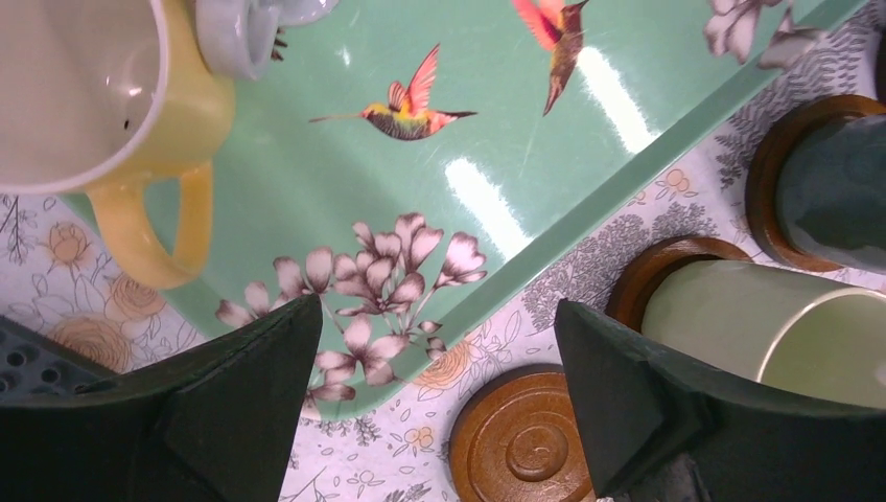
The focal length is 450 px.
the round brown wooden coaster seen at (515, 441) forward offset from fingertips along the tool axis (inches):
0.3
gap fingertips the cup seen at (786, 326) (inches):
5.8
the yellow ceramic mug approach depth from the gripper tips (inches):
4.3
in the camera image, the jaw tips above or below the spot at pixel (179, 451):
above
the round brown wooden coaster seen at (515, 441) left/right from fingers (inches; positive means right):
1.8
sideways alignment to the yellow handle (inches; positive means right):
-3.5
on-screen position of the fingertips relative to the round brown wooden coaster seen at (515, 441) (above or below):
above
